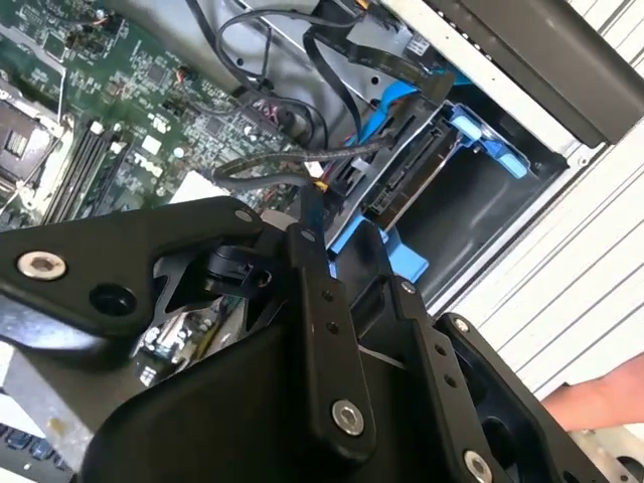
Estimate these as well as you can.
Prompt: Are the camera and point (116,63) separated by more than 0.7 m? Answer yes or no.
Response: no

